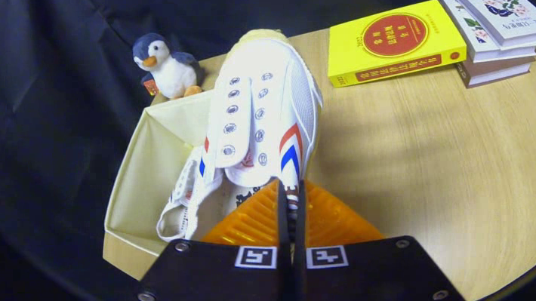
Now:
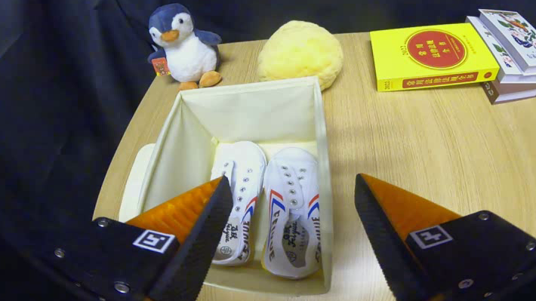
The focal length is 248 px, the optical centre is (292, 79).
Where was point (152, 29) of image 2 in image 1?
[135, 58]
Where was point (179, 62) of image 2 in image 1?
[163, 82]
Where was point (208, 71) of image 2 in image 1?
[189, 86]
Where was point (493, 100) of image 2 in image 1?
[467, 83]
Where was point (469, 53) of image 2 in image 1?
[431, 33]
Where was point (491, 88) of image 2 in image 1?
[464, 70]
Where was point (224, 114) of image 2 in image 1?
[181, 122]
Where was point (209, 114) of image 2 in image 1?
[170, 124]
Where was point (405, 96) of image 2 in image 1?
[363, 89]
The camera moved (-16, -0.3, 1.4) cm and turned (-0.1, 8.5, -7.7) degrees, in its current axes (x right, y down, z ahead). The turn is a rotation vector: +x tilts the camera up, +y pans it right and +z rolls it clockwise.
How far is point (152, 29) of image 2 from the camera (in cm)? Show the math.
In image 1: (135, 58)
Lens distortion: too large to triangulate
Depth by eye ≈ 44.8 cm
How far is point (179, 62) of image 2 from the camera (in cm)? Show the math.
In image 1: (163, 82)
Lens distortion: too large to triangulate
Depth by eye ≈ 51.2 cm
